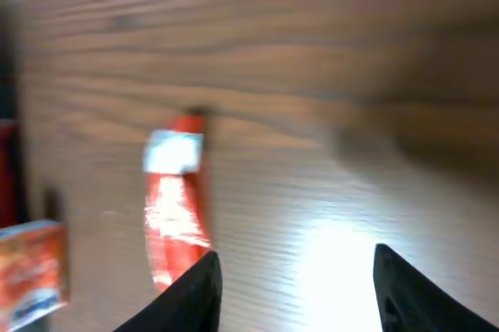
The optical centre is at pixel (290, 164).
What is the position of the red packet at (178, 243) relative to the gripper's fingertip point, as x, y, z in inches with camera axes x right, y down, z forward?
(-2.6, 0.5, 3.2)
